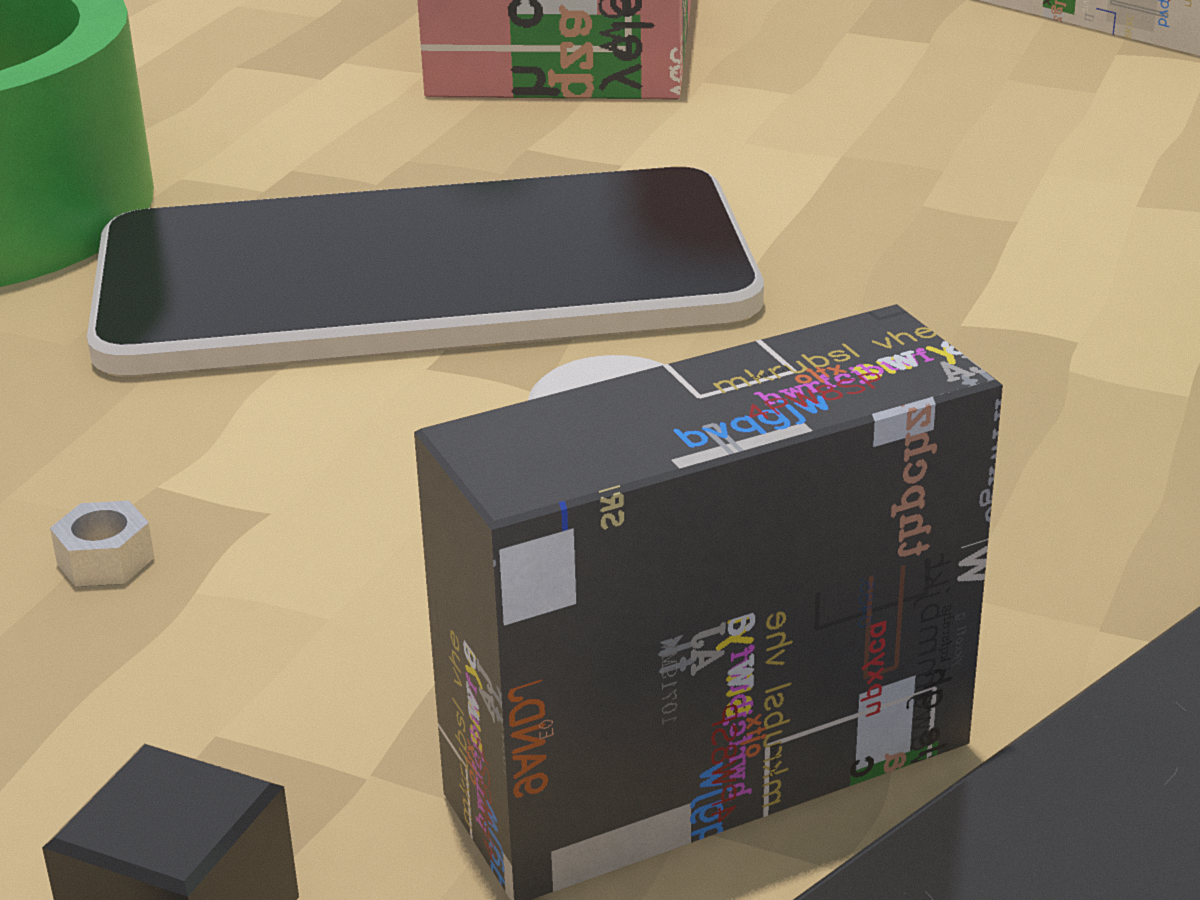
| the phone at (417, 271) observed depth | 48 cm |
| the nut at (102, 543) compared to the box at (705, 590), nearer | the box |
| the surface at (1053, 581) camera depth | 38 cm |
